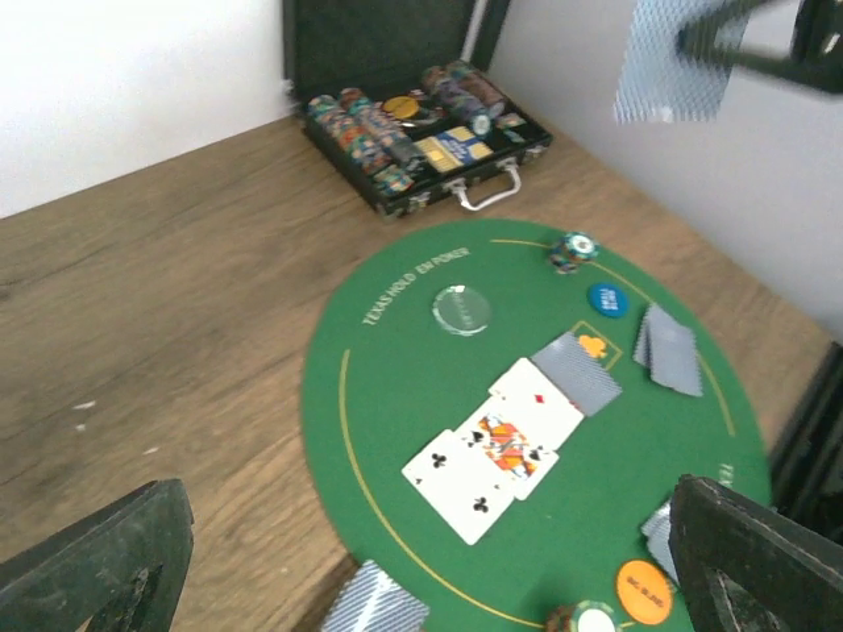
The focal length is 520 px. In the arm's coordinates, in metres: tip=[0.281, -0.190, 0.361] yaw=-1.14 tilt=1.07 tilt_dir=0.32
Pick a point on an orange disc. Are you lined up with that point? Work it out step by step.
Orange disc: at (642, 586)
Spot straight below the gripper: below the picture
Error right in the picture: about 0.253 m
Error up in the picture: about 0.041 m
Picture right, in the arm's axes = (cos(yaw), sin(yaw)) = (cos(-1.14), sin(-1.14)) = (0.418, -0.909)
Picture up, in the arm's axes = (-sin(yaw), cos(yaw)) = (0.909, 0.418)
Move = error right * picture right + error up * picture up = 0.253 * (0.418, -0.909) + 0.041 * (0.909, 0.418) = (0.143, -0.213) m
Goal = tip + move = (0.281, -0.190) + (0.143, -0.213) = (0.424, -0.403) m
Length of the move = sqrt(0.143^2 + (-0.213)^2) = 0.257 m
Lined up (within 0.02 m)? 0.257 >= 0.02, so no
